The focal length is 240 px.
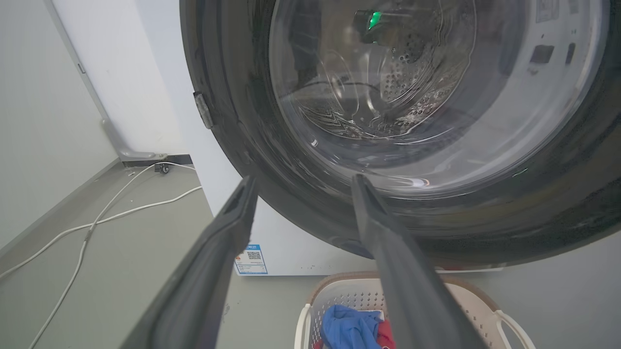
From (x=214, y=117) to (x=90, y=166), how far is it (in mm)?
971

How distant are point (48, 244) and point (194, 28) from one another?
96.9cm

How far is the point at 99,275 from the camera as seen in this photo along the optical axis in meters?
0.641

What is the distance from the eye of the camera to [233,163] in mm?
341

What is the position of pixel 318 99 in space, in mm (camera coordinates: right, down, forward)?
(15, -105, 362)

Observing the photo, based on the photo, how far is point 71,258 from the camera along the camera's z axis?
0.693 metres

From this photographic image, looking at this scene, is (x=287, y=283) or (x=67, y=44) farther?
(x=67, y=44)

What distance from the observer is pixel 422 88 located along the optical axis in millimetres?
354

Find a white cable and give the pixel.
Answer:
(96, 222)

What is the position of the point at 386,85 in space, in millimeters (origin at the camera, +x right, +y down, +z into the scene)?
(118, -124, 356)

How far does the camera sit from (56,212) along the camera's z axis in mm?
795

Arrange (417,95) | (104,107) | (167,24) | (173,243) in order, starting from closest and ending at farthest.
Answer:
(167,24), (417,95), (173,243), (104,107)

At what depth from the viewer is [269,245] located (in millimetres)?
492

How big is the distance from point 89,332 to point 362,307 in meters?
0.615

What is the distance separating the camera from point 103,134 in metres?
0.986

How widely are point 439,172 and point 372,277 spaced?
211 mm

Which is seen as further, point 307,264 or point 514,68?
point 307,264

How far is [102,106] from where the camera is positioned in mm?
957
